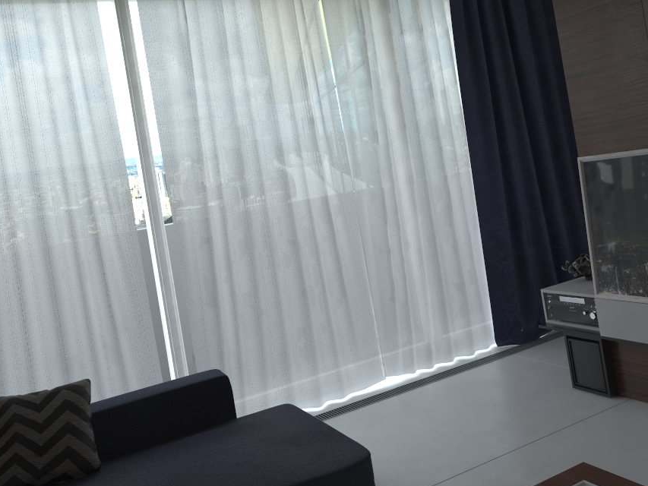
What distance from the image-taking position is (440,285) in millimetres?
4353

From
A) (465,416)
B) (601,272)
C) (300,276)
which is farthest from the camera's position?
(300,276)

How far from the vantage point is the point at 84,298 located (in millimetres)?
3479

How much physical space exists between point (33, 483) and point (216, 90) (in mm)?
2123

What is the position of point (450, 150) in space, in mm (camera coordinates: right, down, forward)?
(840, -613, 4410)

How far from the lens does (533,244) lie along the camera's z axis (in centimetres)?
471

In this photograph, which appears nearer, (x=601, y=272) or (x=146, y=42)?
(x=601, y=272)

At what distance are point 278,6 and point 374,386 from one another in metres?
2.38

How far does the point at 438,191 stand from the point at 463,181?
0.79 ft

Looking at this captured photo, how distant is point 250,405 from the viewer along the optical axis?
12.7 ft

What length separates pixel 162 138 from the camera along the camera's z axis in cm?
359

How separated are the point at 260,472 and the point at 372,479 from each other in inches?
16.0

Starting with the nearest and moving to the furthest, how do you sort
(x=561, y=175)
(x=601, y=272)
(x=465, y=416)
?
(x=601, y=272) → (x=465, y=416) → (x=561, y=175)

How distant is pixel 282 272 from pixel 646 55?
2.23 metres

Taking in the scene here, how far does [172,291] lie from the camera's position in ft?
12.3

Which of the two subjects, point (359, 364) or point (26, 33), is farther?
point (359, 364)

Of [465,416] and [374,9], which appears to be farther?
[374,9]

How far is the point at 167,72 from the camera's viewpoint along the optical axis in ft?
11.8

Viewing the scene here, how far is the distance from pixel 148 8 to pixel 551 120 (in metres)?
2.91

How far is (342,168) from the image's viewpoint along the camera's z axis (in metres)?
4.06

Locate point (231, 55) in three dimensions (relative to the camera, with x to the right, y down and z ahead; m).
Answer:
(-0.53, -1.08, 3.77)

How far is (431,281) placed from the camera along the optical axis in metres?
4.36

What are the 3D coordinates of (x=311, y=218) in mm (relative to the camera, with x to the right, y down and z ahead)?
(-71, -147, 3958)
